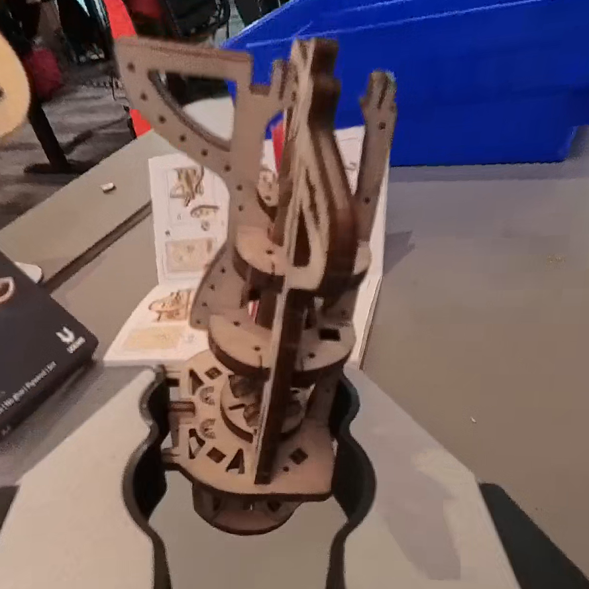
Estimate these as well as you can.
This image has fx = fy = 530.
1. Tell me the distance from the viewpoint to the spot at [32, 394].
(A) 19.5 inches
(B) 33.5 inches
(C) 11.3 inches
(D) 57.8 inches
C
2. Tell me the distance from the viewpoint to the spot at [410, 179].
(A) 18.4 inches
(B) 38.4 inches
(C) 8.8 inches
A
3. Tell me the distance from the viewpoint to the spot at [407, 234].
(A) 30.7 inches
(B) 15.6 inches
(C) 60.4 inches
B
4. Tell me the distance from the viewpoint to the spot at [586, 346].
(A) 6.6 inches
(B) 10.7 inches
B
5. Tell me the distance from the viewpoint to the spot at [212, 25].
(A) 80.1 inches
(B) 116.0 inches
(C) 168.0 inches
B
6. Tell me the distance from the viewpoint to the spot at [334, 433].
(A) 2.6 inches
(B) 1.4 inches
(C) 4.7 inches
C
